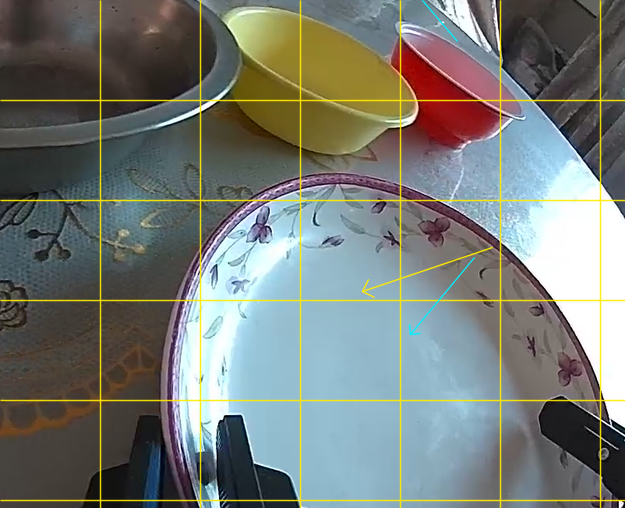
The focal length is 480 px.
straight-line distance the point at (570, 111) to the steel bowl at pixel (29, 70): 250.7 centimetres
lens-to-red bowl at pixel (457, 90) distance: 29.0 centimetres
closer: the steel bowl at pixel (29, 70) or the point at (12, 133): the point at (12, 133)
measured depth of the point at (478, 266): 22.5 centimetres
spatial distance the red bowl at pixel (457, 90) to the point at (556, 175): 22.2 centimetres
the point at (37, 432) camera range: 10.8 centimetres
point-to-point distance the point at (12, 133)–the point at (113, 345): 7.1 centimetres
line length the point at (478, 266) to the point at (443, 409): 7.7 centimetres
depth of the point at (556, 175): 44.5 centimetres
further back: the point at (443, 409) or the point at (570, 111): the point at (570, 111)
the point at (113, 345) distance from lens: 13.6 centimetres
